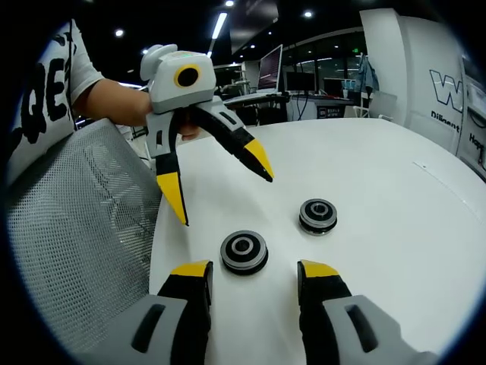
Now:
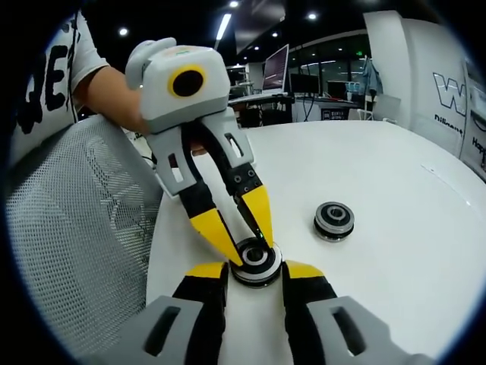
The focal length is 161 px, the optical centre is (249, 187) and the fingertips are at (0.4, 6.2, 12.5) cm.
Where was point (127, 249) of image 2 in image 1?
[129, 248]
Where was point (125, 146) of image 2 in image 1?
[124, 148]
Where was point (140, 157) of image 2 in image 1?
[138, 158]
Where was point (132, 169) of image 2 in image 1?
[131, 170]
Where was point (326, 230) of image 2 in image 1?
[309, 225]
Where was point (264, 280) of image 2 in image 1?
[250, 268]
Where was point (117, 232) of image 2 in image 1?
[117, 231]
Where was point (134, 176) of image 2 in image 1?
[133, 176]
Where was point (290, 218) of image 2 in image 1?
[277, 214]
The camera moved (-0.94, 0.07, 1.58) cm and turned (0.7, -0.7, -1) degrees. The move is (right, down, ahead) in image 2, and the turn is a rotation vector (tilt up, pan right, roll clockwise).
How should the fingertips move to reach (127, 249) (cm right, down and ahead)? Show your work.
In image 1: (129, 248)
Lens distortion: too large to triangulate
Depth by eye ≈ 14.0 cm
Right of the camera ≈ -14.4 cm
Down from the camera ≈ 7.2 cm
Offset = (right, down, depth) - fingertips = (-14.4, 7.2, 14.0) - (0.4, 6.2, 12.5) = (-14.8, 1.0, 1.5) cm
Between the fingers? no
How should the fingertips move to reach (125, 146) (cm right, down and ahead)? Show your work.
In image 1: (124, 148)
Lens distortion: too large to triangulate
Depth by eye ≈ 21.0 cm
Right of the camera ≈ -21.4 cm
Down from the camera ≈ -7.1 cm
Offset = (right, down, depth) - fingertips = (-21.4, -7.1, 21.0) - (0.4, 6.2, 12.5) = (-21.8, -13.3, 8.5) cm
Between the fingers? no
